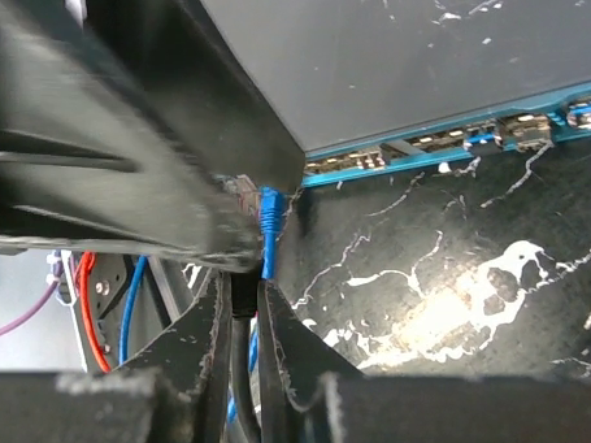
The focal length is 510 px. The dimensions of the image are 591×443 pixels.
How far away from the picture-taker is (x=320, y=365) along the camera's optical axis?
0.083m

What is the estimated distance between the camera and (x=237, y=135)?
0.522ft

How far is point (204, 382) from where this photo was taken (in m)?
0.073

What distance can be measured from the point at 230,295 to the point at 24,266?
0.590 meters

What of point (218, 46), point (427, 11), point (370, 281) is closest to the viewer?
point (218, 46)

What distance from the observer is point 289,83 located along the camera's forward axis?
0.276 metres

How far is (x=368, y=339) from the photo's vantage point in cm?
26.9

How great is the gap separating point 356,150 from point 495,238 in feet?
0.242

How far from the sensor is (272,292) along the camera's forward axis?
12.4 centimetres

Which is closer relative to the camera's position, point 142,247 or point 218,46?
point 142,247

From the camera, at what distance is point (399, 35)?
23.2 cm

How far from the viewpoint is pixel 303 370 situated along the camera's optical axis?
0.080 metres

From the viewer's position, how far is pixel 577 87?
7.04 inches

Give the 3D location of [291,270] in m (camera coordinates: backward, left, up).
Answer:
(-0.312, 0.003, -0.030)

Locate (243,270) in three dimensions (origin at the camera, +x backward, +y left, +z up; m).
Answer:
(-0.124, 0.013, -0.012)

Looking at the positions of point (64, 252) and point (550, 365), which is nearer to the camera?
point (550, 365)

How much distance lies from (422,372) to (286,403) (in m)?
0.191

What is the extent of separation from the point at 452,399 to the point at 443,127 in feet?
0.634

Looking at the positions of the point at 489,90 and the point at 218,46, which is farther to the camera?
the point at 489,90

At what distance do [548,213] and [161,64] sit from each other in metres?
0.167

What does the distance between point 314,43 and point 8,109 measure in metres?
0.188

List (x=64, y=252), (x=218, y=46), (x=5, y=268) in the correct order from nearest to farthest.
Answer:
(x=218, y=46) → (x=64, y=252) → (x=5, y=268)

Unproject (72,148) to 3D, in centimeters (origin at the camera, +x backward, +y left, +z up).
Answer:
(-11.0, 5.0, 1.6)
